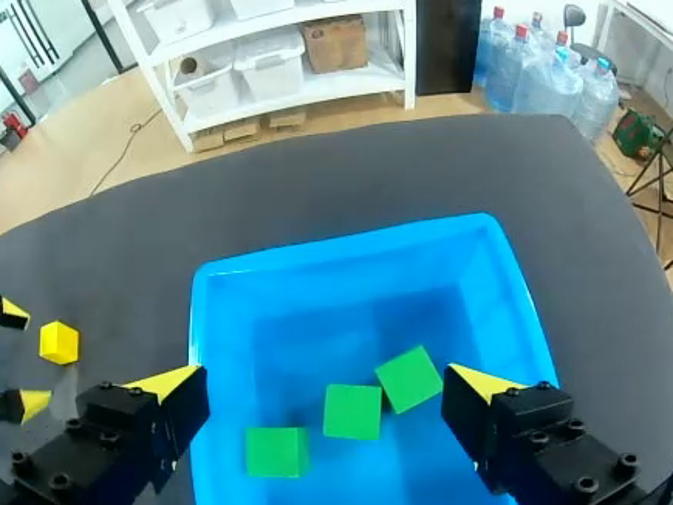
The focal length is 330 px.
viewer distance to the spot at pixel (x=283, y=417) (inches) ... 7.3
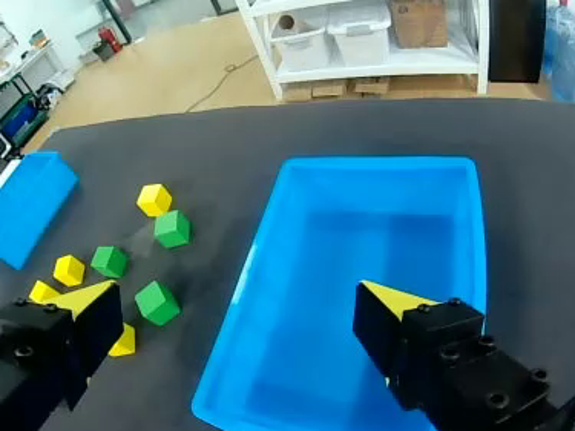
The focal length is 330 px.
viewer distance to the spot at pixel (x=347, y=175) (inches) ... 10.8
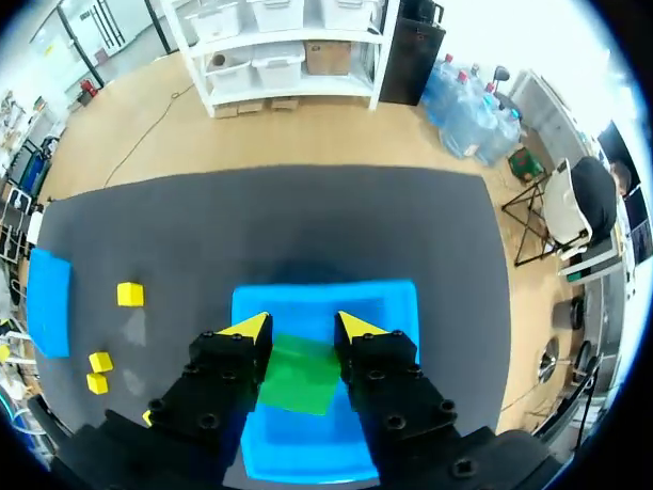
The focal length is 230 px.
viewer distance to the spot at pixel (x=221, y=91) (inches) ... 41.4
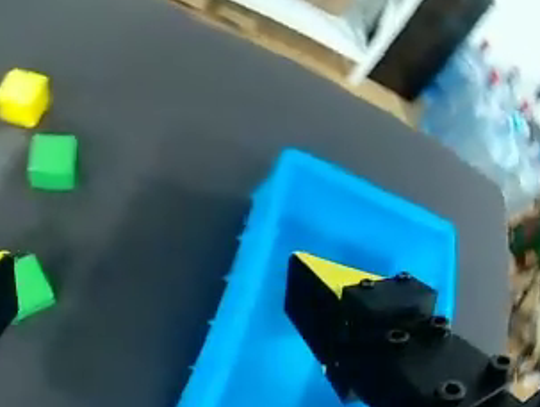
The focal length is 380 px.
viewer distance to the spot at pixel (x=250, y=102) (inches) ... 13.7
